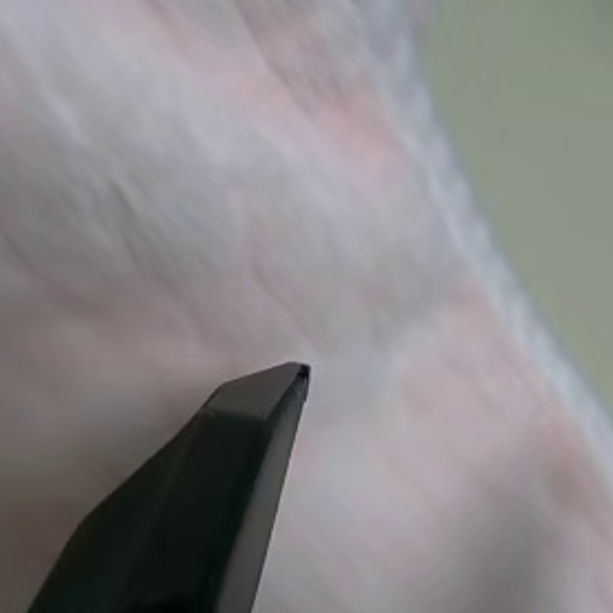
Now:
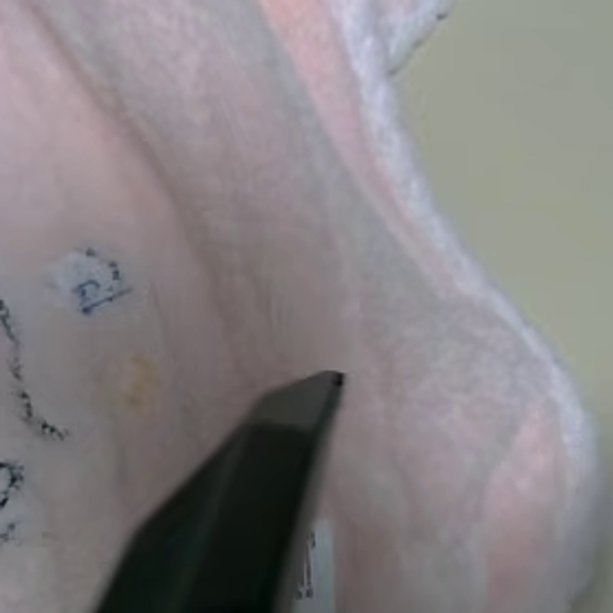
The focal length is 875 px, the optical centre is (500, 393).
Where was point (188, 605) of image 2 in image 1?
on the gripper
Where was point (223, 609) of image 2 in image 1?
on the gripper
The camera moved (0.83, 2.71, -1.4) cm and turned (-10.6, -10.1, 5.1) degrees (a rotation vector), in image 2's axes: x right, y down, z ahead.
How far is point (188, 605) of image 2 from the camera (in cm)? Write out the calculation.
In image 1: it moves with the camera, so can't triangulate
Depth: about 8.0 cm
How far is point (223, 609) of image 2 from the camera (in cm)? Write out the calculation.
In image 1: it moves with the camera, so can't triangulate
Depth: about 8.1 cm
